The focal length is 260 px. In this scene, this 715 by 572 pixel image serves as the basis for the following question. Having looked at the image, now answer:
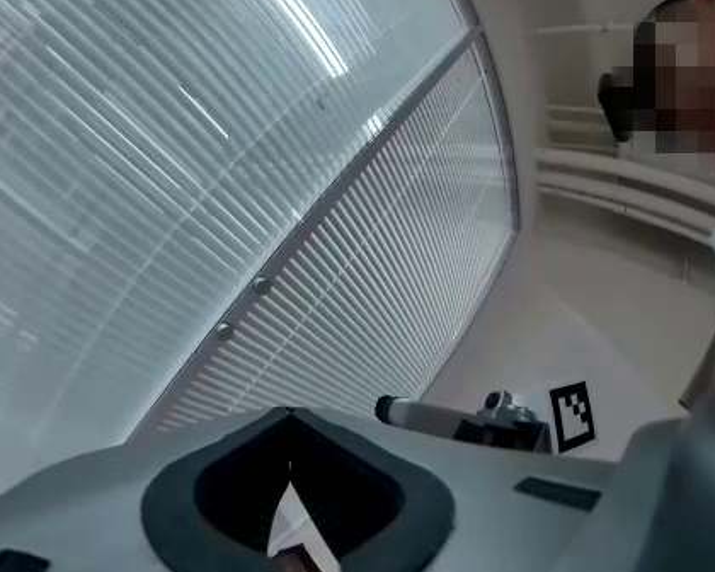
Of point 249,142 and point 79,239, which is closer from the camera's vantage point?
point 79,239

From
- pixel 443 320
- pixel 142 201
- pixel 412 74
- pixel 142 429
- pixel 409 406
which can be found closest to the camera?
pixel 409 406

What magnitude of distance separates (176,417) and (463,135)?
1160mm

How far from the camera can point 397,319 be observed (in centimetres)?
85.5

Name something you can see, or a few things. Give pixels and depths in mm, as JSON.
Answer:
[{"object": "blinds", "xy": [82, 155], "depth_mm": 191}]

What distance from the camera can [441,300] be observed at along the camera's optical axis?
3.418ft

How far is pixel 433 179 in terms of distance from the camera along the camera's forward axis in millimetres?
755

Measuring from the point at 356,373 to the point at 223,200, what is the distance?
0.647 m

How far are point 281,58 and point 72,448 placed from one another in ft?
2.801

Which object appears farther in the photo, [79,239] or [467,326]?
[467,326]

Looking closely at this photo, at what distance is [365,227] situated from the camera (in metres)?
0.616

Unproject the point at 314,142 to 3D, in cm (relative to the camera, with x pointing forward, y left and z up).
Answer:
(44.5, 7.1, 27.4)

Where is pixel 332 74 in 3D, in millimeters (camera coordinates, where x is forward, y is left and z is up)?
(422, 26, 416)

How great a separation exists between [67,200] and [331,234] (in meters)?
0.479

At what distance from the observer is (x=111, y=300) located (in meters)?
0.275

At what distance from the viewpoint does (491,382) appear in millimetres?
1388

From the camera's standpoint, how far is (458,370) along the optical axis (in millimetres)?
1375

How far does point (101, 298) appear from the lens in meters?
0.262
